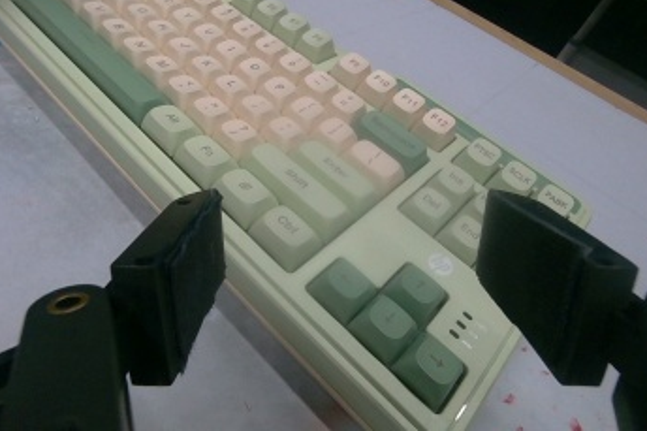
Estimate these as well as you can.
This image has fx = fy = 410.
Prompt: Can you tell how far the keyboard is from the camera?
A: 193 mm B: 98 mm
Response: A

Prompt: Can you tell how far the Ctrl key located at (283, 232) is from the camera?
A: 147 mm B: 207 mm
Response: A

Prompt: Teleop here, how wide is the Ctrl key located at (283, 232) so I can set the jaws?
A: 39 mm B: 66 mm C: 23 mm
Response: C

